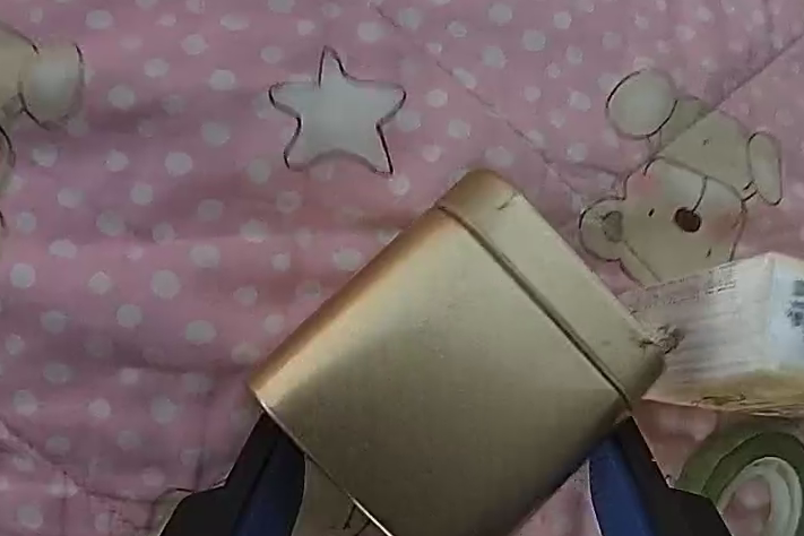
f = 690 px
A grasp on the gold tin requires a jaw opening of about 5.0 centimetres.
Measured from the camera, the gold tin is 10.0 centimetres away.
